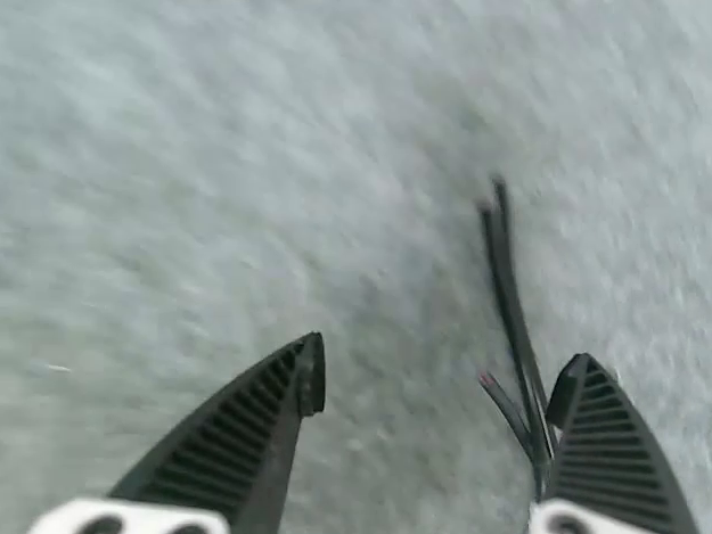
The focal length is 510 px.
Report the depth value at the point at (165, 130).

approximately 17.9 centimeters

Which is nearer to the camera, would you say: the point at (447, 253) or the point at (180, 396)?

the point at (180, 396)

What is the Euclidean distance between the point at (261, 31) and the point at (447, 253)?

approximately 11.1 centimeters

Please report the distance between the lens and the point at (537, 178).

approximately 23.0 centimeters

